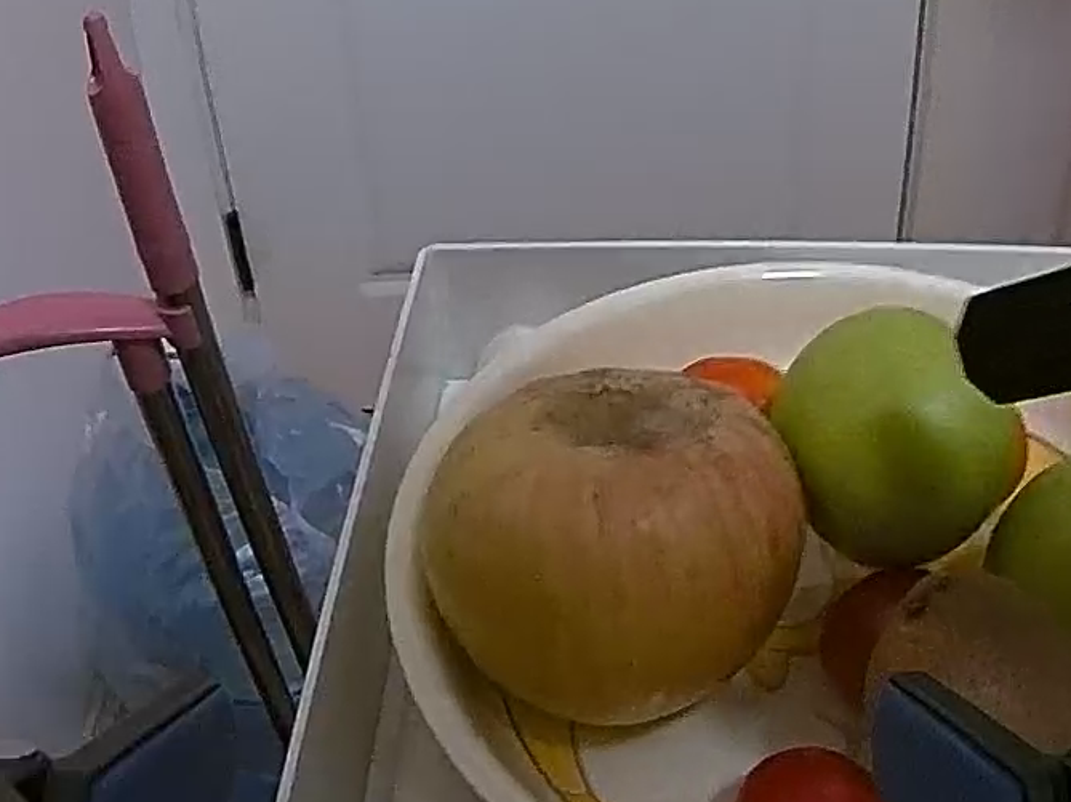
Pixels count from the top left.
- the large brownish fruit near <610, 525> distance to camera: 20.5 centimeters
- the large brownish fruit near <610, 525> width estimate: 7.0 centimeters
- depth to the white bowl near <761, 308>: 31.8 centimeters
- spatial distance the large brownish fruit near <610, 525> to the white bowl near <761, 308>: 13.1 centimeters
